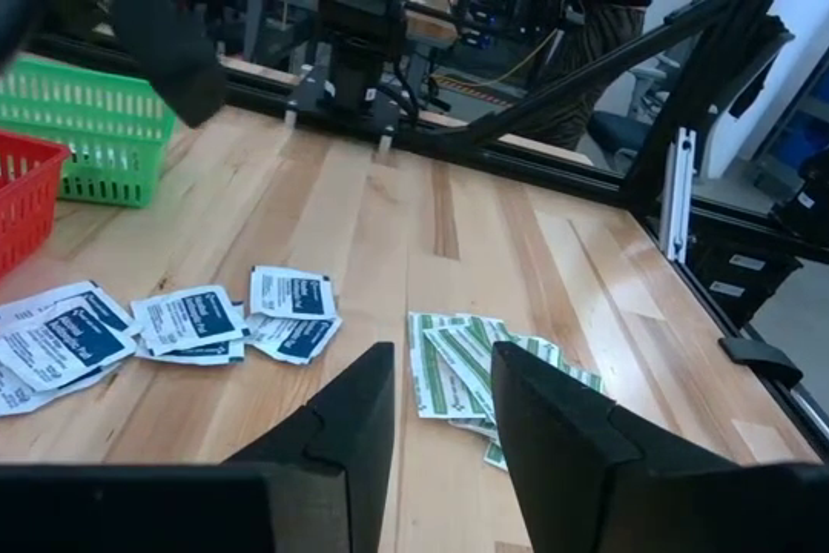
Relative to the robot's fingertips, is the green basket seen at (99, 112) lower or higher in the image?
higher

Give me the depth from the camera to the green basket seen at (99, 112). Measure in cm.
~38.3 cm

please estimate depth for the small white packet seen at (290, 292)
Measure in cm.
~30.6 cm

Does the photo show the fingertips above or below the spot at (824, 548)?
above

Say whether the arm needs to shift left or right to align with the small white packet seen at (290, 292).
left

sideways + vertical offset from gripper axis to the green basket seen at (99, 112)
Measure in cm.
24.6 cm to the left and 4.8 cm up

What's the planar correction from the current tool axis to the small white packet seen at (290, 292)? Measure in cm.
7.8 cm to the left and 5.5 cm down

